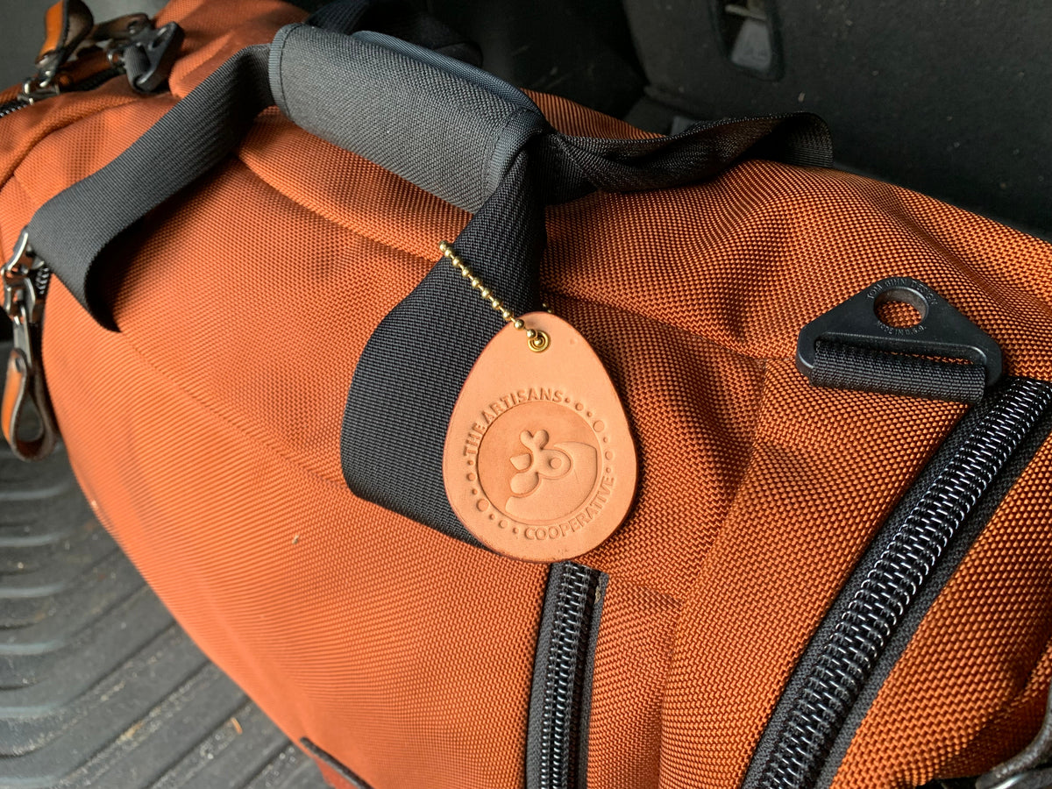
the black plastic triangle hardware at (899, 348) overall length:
60 mm
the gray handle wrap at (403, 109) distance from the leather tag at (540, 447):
138 mm
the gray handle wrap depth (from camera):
450 mm
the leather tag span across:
57 mm
